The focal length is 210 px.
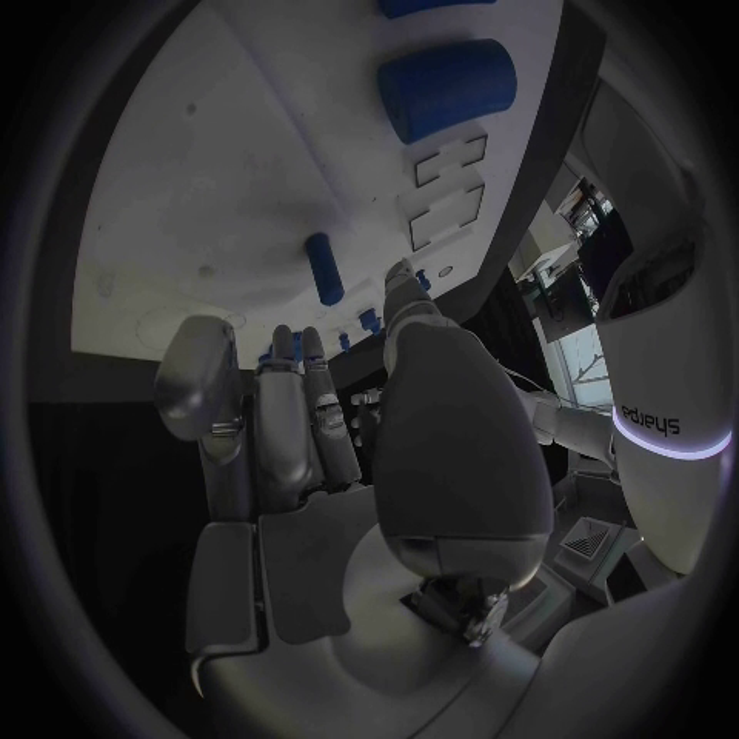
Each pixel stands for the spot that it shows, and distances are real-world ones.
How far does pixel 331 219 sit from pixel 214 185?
7.1 centimetres

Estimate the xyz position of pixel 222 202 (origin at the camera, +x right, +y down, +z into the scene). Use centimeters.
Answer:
(-6.6, -6.2, 7.1)

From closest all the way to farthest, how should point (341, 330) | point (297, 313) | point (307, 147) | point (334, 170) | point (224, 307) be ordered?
point (307, 147) < point (334, 170) < point (224, 307) < point (297, 313) < point (341, 330)

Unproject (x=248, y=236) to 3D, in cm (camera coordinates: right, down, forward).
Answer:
(-6.4, -5.8, 9.5)

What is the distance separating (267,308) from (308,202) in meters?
0.088

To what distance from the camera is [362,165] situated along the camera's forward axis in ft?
0.331

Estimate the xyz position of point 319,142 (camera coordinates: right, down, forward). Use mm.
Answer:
(-23, -92, 80)

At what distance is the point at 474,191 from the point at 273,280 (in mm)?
159

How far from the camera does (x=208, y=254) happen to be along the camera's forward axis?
0.088m

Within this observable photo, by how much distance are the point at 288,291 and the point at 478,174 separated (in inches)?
6.46

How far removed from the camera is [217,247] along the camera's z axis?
88mm

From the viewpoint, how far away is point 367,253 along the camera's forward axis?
175 millimetres

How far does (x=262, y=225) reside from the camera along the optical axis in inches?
3.70

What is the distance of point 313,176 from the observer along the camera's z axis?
0.086m

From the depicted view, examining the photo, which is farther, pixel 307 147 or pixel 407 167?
pixel 407 167

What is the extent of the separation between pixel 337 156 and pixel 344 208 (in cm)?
3.4

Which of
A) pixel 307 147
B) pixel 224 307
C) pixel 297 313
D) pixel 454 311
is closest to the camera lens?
pixel 307 147

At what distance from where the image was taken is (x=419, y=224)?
0.137 m

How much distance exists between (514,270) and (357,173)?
1605 mm

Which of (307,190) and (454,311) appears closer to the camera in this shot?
(307,190)

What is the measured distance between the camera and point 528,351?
4.038 ft

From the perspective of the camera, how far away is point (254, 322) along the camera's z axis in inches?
6.73
